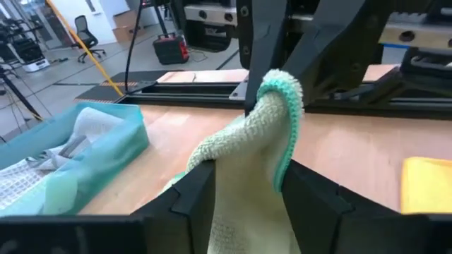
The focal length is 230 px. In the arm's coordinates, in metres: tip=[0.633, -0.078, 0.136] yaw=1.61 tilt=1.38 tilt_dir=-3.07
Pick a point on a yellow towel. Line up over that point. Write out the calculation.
Yellow towel: at (427, 172)
Spot straight below the gripper: below the picture
Gap right in the picture ≈ 0.168 m
Gap up in the picture ≈ 0.084 m
Picture right, in the arm's axes = (cos(yaw), sin(yaw)) = (cos(1.61), sin(1.61)) = (-0.039, 0.999)
Picture up, in the arm's axes = (-sin(yaw), cos(yaw)) = (-0.999, -0.039)
Move = gap right × picture right + gap up × picture up = 0.168 × (-0.039, 0.999) + 0.084 × (-0.999, -0.039) = (-0.090, 0.165) m
Target = tip + move = (0.633, -0.078) + (-0.090, 0.165) = (0.543, 0.087) m
Distance to move = √((-0.090)² + 0.165²) = 0.188 m
Lined up to begin with (within 0.02 m)? 0.188 ≥ 0.02, so no
